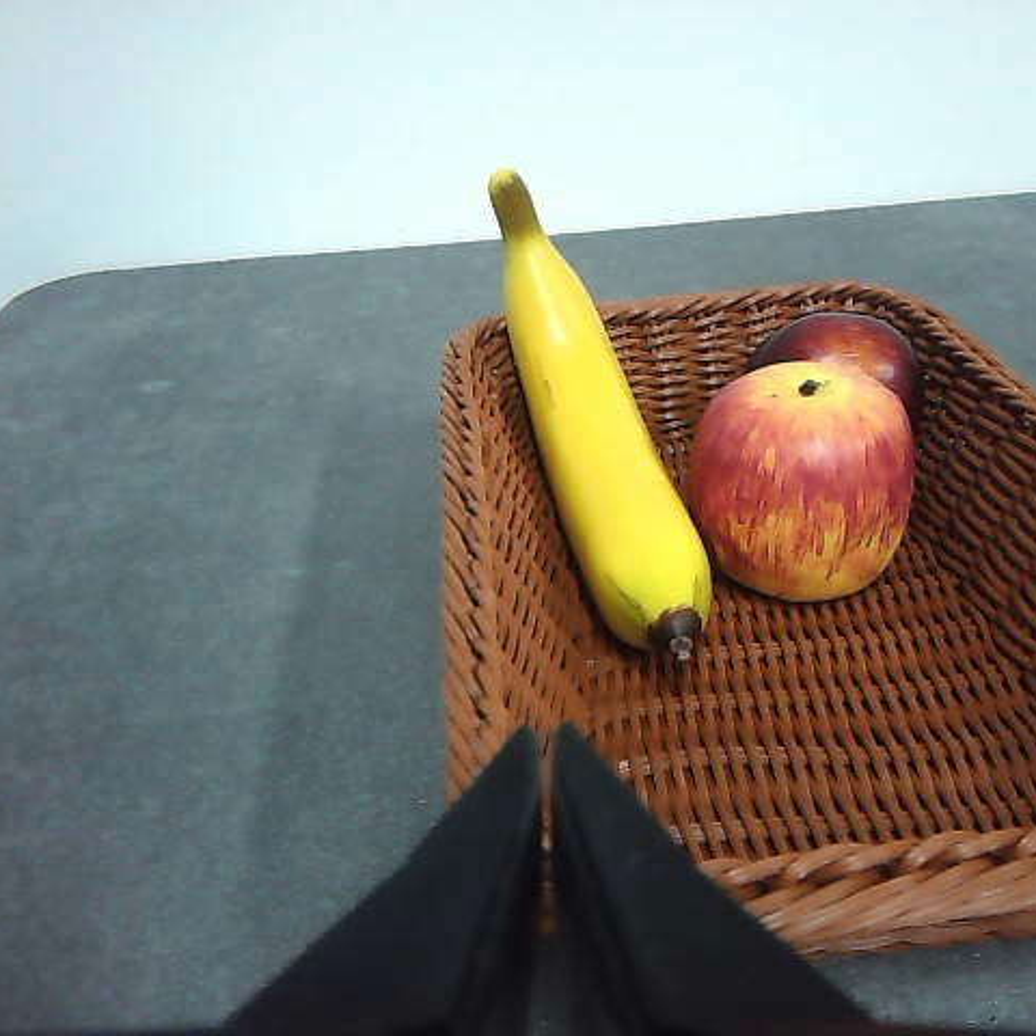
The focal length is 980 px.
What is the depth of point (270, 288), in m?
0.653
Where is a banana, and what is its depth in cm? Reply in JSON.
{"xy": [633, 538], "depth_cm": 28.7}
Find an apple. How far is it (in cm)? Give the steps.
Position in the image: (801, 462)
Edge pixels: (786, 597), (814, 364)
Size in the image = sqrt((814 - 786)^2 + (597 - 364)^2) = 235 px
Actual size ≈ 7.5 cm
Depth = focal length * actual size / size in the image = 980 * 7.5 / 235 = 31.3 cm
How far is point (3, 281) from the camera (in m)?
0.686
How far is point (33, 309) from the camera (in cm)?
65.0
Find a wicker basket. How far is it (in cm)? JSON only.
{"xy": [965, 750], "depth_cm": 26.6}
